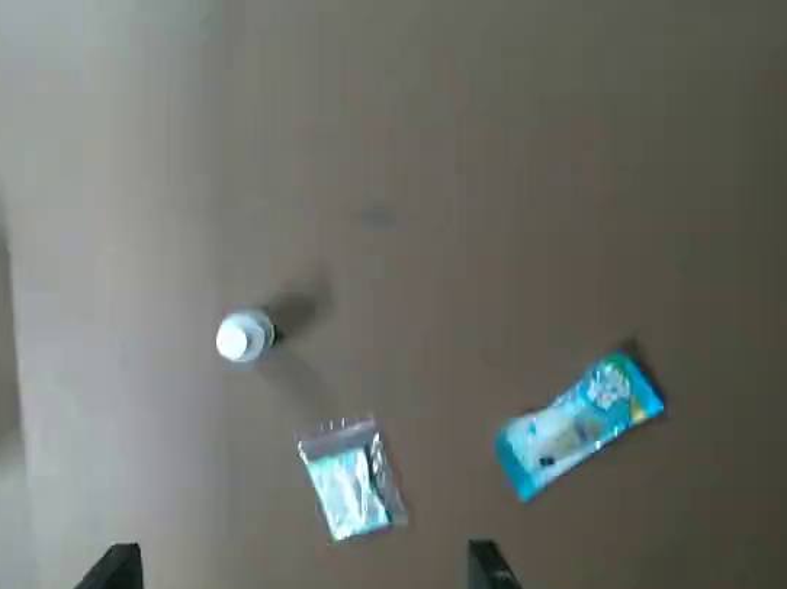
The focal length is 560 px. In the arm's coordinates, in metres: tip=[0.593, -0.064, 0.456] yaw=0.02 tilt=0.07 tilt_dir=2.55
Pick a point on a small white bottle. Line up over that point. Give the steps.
Small white bottle: at (243, 335)
Where the gripper would land: (358, 370)
Offset right in the picture ≈ -0.101 m
Offset up in the picture ≈ 0.042 m
Picture right, in the arm's axes = (cos(yaw), sin(yaw)) = (cos(0.02), sin(0.02)) = (1.000, 0.020)
Picture up, in the arm's axes = (-sin(yaw), cos(yaw)) = (-0.020, 1.000)
Move = offset right × picture right + offset up × picture up = -0.101 × (1.000, 0.020) + 0.042 × (-0.020, 1.000) = (-0.102, 0.040) m
New position = tip + move = (0.593, -0.064) + (-0.102, 0.040) = (0.491, -0.024) m
Length of the move = √((-0.102)² + 0.040²) = 0.110 m
Lined up before moving (within 0.02 m)? 0.110 ≥ 0.02, so no
